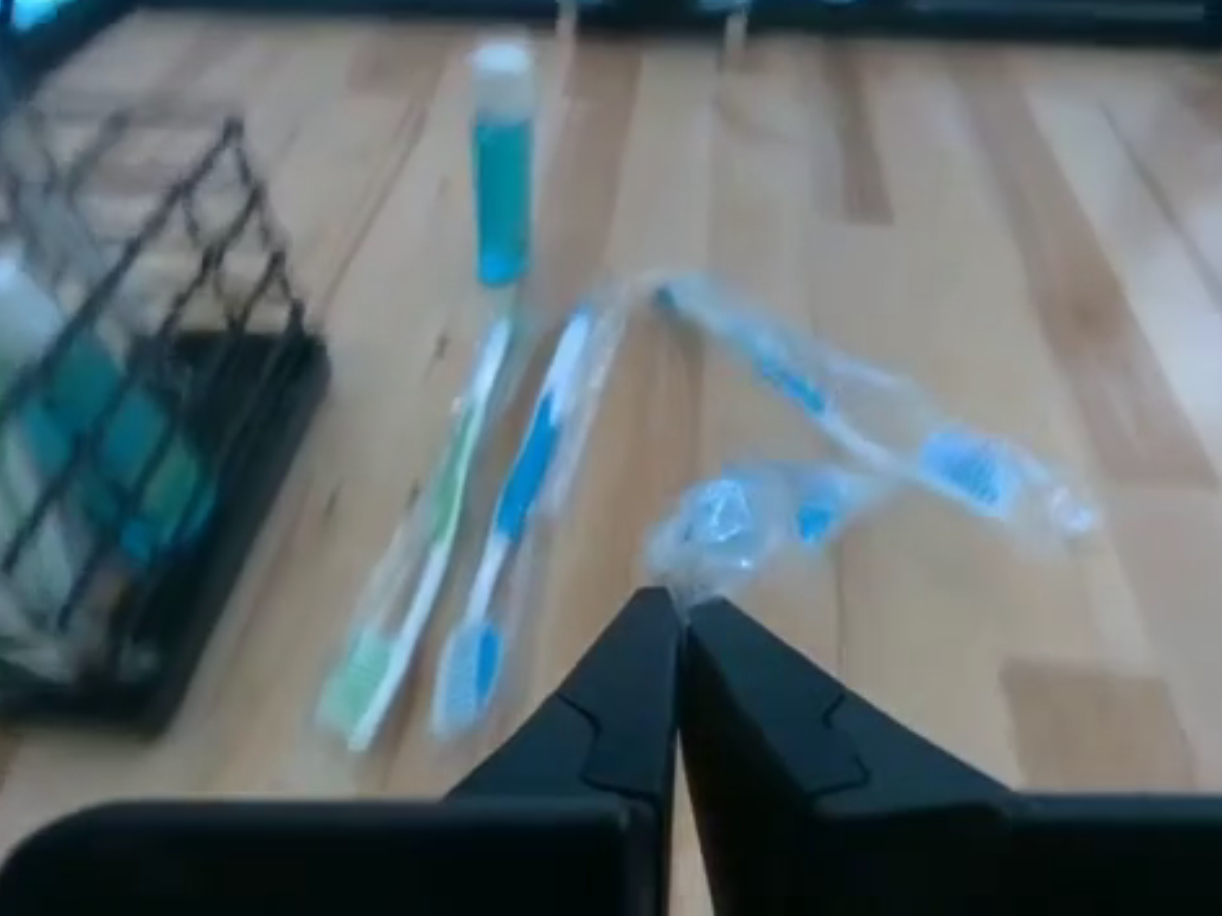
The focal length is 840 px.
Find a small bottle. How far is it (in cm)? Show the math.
Position in the image: (502, 60)
Opposite edges: (503, 42), (503, 284)
Span in the image = 284 − 42 = 242 px
Physical span ≈ 9.3 cm
Depth = focal length × physical span / span in the image = 840 × 9.3 / 242 = 32.3 cm
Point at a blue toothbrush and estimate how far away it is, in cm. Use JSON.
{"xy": [473, 655], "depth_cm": 24.1}
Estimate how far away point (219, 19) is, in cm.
55.7
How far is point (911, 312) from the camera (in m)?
0.345
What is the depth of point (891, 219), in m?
0.391
